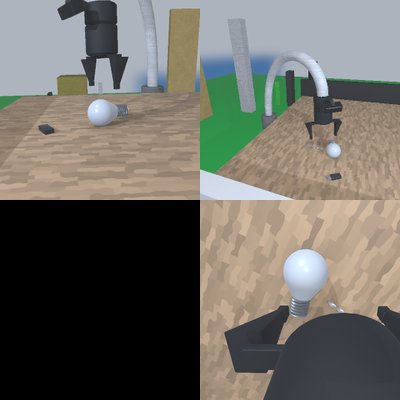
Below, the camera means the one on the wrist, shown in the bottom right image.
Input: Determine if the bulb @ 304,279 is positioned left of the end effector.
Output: Yes
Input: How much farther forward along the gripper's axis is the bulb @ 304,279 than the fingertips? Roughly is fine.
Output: 2cm
